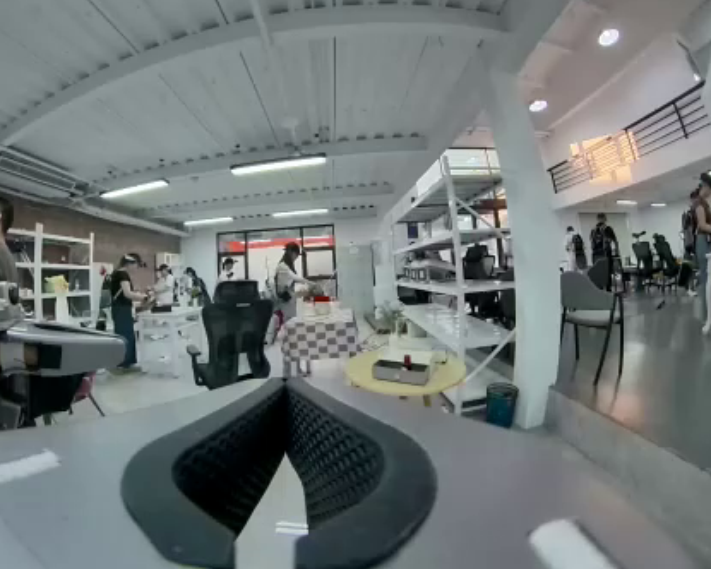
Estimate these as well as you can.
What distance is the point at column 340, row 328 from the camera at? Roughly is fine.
232 cm
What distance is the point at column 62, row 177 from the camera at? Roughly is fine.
196 cm
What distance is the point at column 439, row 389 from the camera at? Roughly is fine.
108 cm
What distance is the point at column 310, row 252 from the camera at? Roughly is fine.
488 cm
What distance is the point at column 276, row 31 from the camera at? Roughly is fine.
109 cm
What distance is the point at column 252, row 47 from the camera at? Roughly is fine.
115 cm
